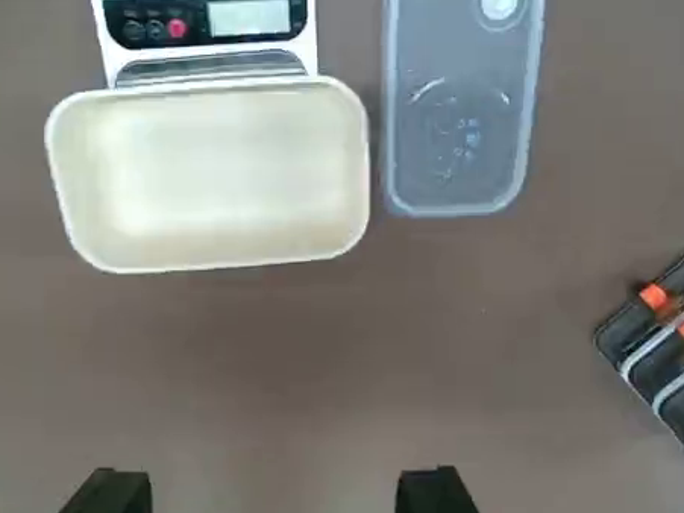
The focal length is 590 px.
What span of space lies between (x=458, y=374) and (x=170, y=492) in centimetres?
31.8

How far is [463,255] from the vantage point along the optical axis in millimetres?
511

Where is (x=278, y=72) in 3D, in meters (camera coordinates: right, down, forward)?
(-0.045, -0.128, 0.416)

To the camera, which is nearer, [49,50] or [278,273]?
[49,50]

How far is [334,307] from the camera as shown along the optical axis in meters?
0.520

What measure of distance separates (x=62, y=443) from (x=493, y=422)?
1.400 ft

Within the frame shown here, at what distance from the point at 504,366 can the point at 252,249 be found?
11.24 inches

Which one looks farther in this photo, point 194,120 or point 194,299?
point 194,299

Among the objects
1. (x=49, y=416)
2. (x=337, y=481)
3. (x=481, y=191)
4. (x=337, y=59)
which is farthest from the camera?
(x=337, y=481)

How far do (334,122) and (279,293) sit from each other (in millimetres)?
174

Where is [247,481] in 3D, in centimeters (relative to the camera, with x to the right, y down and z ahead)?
(-9.7, 23.3, 58.8)

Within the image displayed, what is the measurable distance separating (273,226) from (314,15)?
15.3 cm

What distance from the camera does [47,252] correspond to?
0.477 metres

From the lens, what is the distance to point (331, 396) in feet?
1.823

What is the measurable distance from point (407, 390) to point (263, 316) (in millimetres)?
159

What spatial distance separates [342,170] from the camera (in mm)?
417

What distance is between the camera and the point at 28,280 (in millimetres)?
484

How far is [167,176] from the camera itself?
42.3 cm

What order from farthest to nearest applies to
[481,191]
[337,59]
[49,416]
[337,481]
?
[337,481], [49,416], [481,191], [337,59]

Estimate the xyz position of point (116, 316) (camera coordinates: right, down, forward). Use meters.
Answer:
(-0.199, 0.053, 0.504)

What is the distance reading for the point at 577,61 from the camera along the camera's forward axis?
45.7cm

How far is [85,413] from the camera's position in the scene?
53.9 cm

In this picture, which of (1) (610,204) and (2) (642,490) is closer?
(1) (610,204)
